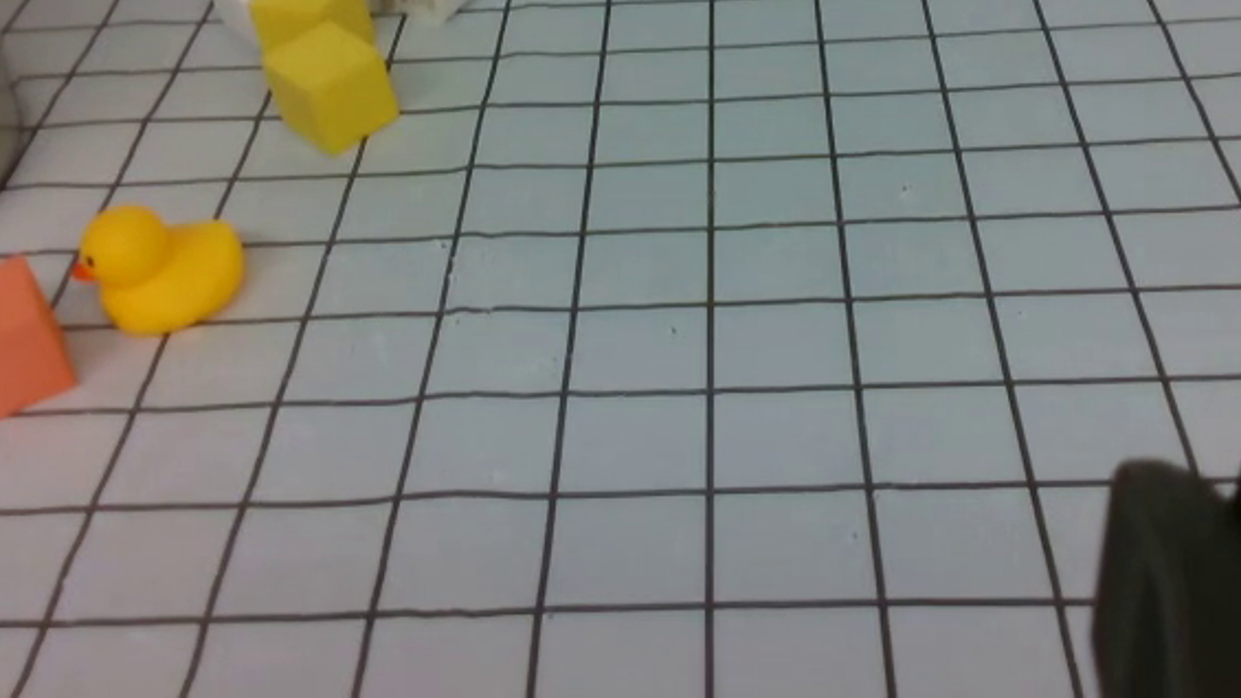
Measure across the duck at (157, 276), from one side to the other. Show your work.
Actual span ≈ 4.0 cm
Edge pixels: (147, 335), (167, 225)
Span in the image = √((167 − 147)² + (335 − 225)²) = 112 px
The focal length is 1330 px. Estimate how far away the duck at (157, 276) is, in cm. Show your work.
Depth = focal length × actual span / span in the image = 1330 × 4.0 / 112 = 47.5 cm
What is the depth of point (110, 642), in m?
0.39
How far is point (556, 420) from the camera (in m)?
0.45
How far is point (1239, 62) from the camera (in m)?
0.58
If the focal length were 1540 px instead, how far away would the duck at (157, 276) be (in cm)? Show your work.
Depth = focal length × actual span / span in the image = 1540 × 4.0 / 112 = 55.0 cm
